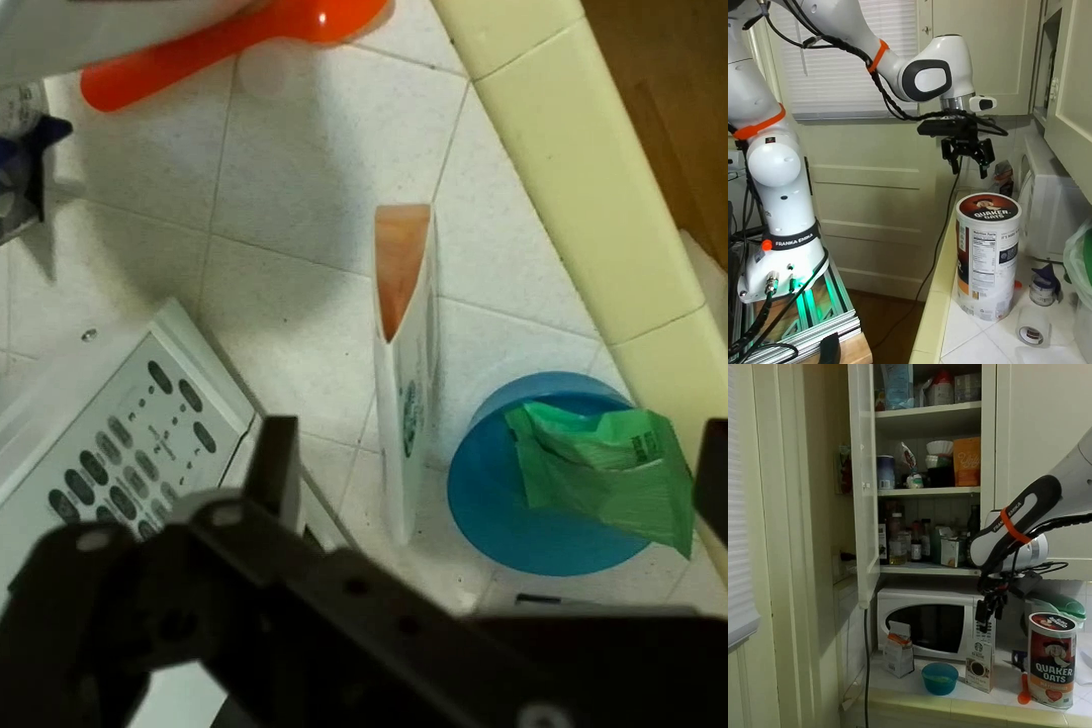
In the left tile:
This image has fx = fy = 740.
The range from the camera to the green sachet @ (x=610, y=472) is 38cm.
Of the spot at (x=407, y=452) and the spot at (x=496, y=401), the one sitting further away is the spot at (x=496, y=401).
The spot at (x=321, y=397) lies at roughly 43cm from the camera.
